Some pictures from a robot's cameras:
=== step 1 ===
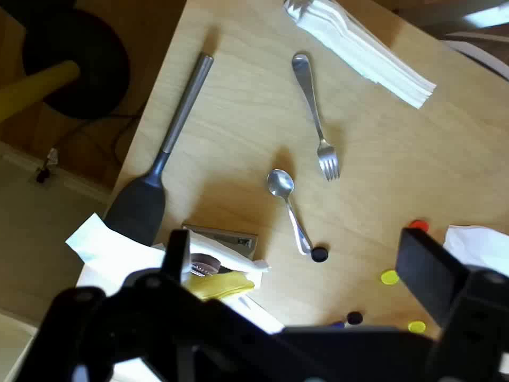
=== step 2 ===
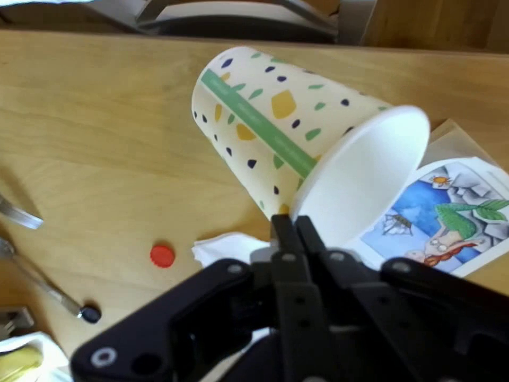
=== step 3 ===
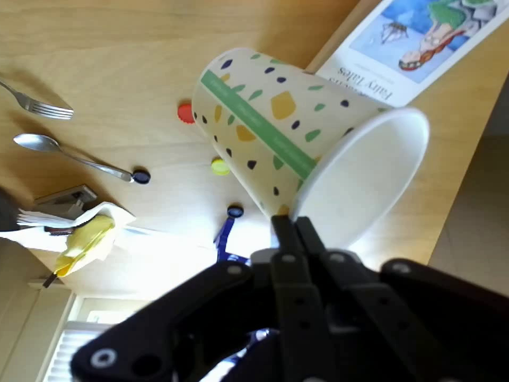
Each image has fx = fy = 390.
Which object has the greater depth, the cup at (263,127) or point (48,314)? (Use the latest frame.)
point (48,314)
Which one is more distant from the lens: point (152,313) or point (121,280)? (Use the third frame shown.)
point (121,280)
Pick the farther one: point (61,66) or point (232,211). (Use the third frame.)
point (232,211)
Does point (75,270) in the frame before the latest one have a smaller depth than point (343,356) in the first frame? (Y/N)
N
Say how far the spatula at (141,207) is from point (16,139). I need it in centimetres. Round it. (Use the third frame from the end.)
104 cm
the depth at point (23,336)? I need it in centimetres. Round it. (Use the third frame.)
111 cm
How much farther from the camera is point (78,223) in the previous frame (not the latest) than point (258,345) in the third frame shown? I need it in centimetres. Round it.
40 cm
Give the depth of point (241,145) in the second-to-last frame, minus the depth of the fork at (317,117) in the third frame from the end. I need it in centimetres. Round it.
-41 cm
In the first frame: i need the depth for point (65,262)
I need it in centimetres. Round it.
110 cm
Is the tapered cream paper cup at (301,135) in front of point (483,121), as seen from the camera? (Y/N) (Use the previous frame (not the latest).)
Y
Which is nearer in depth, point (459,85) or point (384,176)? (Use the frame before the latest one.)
point (384,176)
